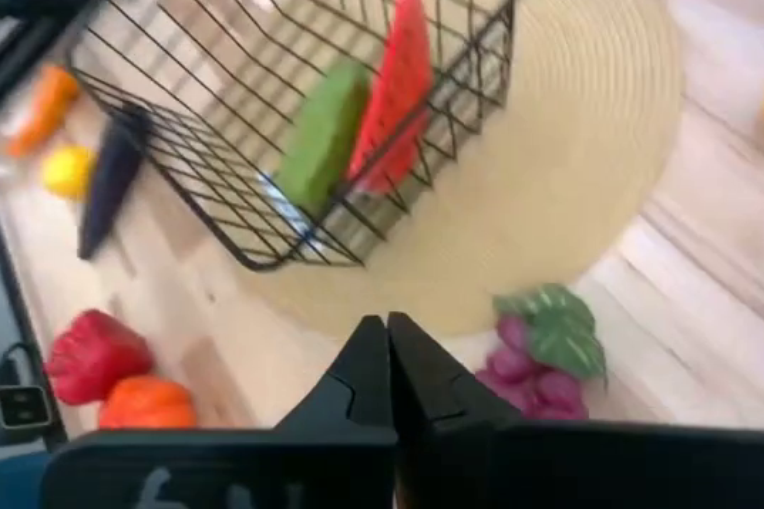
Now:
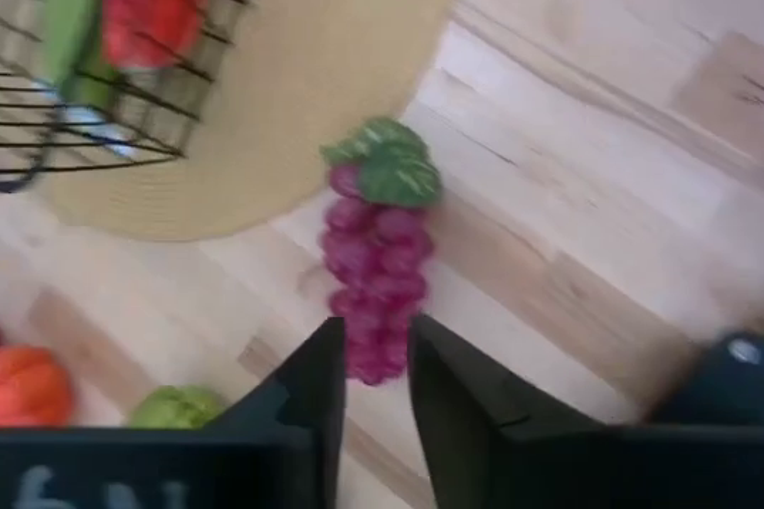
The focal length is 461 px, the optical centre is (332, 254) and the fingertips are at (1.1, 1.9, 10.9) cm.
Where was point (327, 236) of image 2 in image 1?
[486, 375]
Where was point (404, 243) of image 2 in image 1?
[563, 408]
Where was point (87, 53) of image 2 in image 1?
[321, 169]
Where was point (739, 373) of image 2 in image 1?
out of view
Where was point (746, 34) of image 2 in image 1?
out of view
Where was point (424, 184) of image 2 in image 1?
[593, 359]
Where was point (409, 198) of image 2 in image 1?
[576, 367]
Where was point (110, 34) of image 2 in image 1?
[352, 162]
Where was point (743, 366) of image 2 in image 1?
out of view
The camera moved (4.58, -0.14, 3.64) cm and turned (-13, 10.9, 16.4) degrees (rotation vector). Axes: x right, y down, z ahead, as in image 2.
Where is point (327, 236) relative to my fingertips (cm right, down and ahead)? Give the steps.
Same point in image 1: (486, 375)
Lens distortion: small
Without the rotation = (486, 375) rotated by (13, -10.9, -16.4) degrees = (403, 233)
Shift in x = 403 - 327 = 76 px
Pixels from centre = 403 - 332 = 71 px
Depth = (focal length * move right - pixels from centre * move ahead) / shift = (461 * 4.58 - 71 * 3.64) / 76 = (2111.38 - 258.44) / 76 = 1852.94 / 76 = 24.4 cm
Right of the camera = (x - centre x) * depth / focal length = (327 - 332) * 24.4 / 461 = -0.3 cm
Down from the camera = (y - centre y) * depth / focal length = (236 - 254) * 24.4 / 461 = -1.0 cm
Offset = (right, down, depth) - fingertips = (-0.3, -1.0, 24.4) - (1.1, 1.9, 10.9) = (-1.4, -2.9, 13.5) cm
Would closing now pinch that exact spot? no
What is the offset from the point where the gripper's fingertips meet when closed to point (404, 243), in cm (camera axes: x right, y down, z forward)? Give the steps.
Same point in image 1: (563, 408)
Lens distortion: small
Without the rotation = (563, 408) rotated by (13, -10.9, -16.4) degrees = (473, 241)
Shift in x = 473 - 404 = 69 px
Pixels from centre = 473 - 332 = 141 px
Depth = (focal length * move right - pixels from centre * move ahead) / shift = (461 * 4.58 - 141 * 3.64) / 69 = (2111.38 - 513.24) / 69 = 1598.14 / 69 = 23.2 cm
Right of the camera = (x - centre x) * depth / focal length = (404 - 332) * 23.2 / 461 = 3.6 cm
Down from the camera = (y - centre y) * depth / focal length = (243 - 254) * 23.2 / 461 = -0.6 cm
Offset = (right, down, depth) - fingertips = (3.6, -0.6, 23.2) - (1.1, 1.9, 10.9) = (2.5, -2.5, 12.3) cm
Would closing now pinch that exact spot? no
